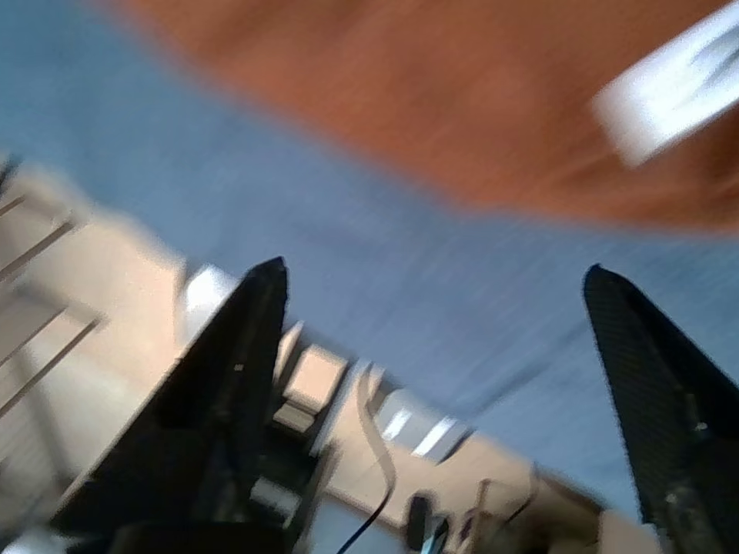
Input: Of the two, point (240,248) and point (728,219), which one is farther back?
Output: point (240,248)
Input: Compute the depth of point (585,350) in camera coordinates. I need it in cm.
Output: 17.3
Input: what is distance of point (276,84) to the camera
I need it in cm.
Output: 13.4
Input: Could you estimate how far point (252,38) is from the camera? I need it in cm.
Output: 12.4
Input: How far is point (728,219) located from point (623,225)? I need it in cm.
Output: 2.5
Input: For this image, determine the depth of point (253,114). I need it in cm.
Output: 15.0
